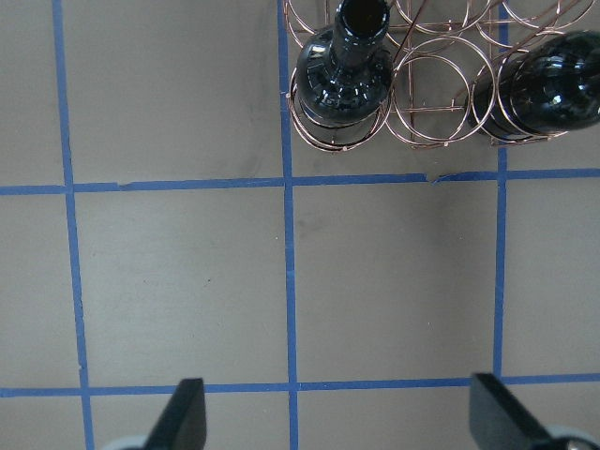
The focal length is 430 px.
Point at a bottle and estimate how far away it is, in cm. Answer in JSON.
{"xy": [344, 63], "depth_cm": 26.8}
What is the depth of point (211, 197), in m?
0.484
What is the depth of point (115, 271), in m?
0.494
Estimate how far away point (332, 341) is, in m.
0.501
